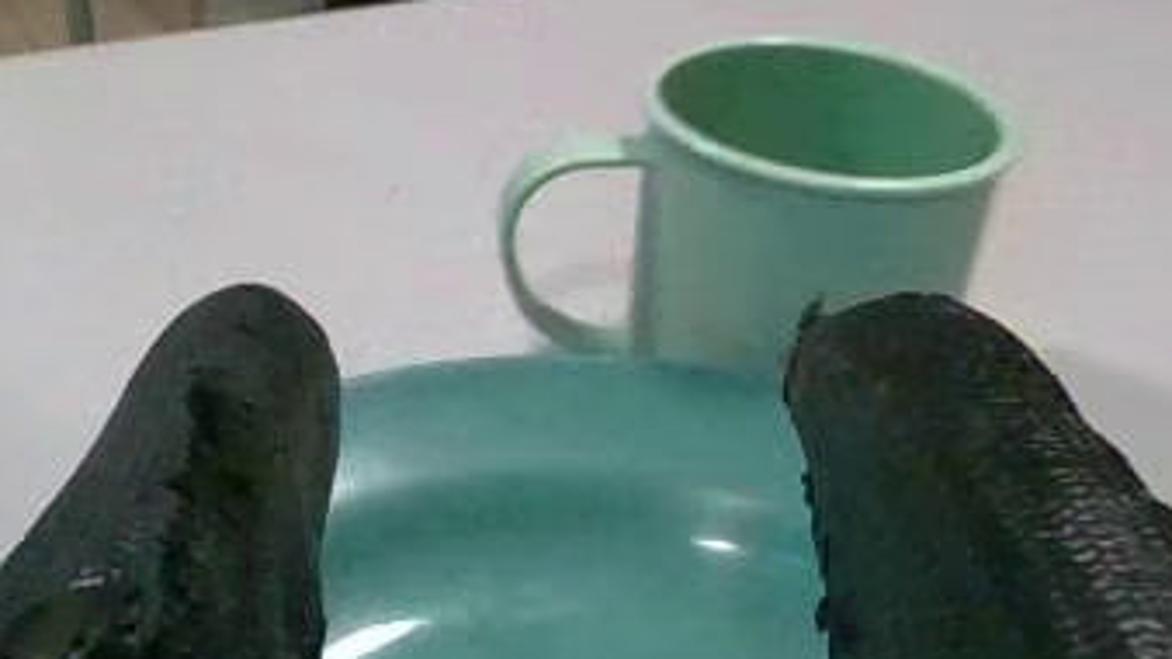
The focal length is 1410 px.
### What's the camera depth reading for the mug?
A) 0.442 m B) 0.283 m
B

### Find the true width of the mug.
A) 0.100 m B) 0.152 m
A

